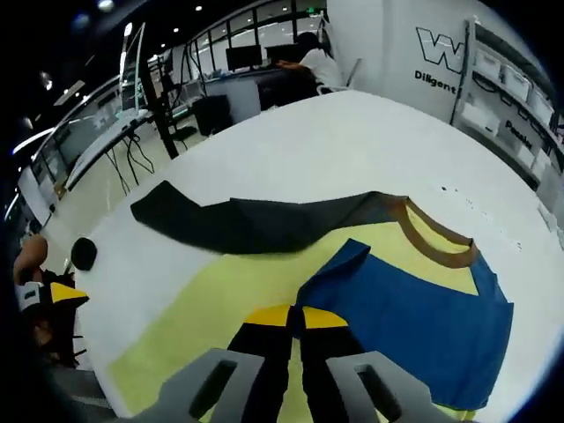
Operator: Check which of pixel [375, 311] and pixel [300, 70] is farther from the camera. Tell me briefly.
Robot: Pixel [300, 70] is further away.
Operator: How far into the scene is pixel [214, 203], counting from the camera? Tell me briefly.
Robot: I'd say 23.6 centimetres.
Operator: What's nearer the camera in this picture, pixel [322, 70] or pixel [367, 218]? Tell me briefly.
Robot: Pixel [367, 218] is closer.
Operator: What is the direct line distance between pixel [322, 70] and pixel [375, 311]? Tell me briefly.
Robot: 197.4 centimetres
Operator: Along the viewing direction, how far away is pixel [225, 246]? Tell me briefly.
Robot: Roughly 18.8 centimetres from the viewpoint.
Operator: Depth reading at pixel [319, 67]? Tell me briefly.
Robot: Close to 133.2 centimetres.
Operator: Checking: how far is pixel [214, 203] from pixel [225, 246]? Tell me briefly.
Robot: I get 7.7 centimetres.
